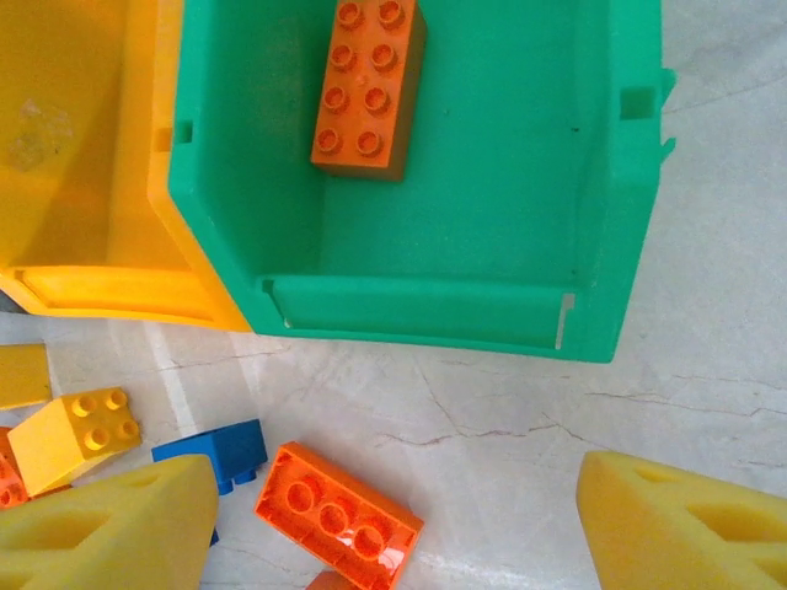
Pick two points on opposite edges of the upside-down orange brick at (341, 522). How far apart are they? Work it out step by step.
True size: about 6.4 cm
Edges: (268, 478), (407, 563)
Size in pixels = sqrt((407 - 268)^2 + (563 - 478)^2) = 163 px
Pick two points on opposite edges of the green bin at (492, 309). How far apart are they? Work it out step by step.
True size: about 12.0 cm
Edges: (170, 180), (658, 180)
Size in pixels = 658 - 170 = 488 px
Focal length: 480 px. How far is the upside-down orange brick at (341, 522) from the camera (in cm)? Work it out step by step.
Distance = focal length * true size / size in pixels = 480 * 6.4 / 163 = 18.8 cm
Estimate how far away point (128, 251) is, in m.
0.238
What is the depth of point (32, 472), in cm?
21.5
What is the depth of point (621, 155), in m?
0.098
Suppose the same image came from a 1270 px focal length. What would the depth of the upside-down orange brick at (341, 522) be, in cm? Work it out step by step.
Distance = focal length * true size / size in pixels = 1270 * 6.4 / 163 = 49.9 cm
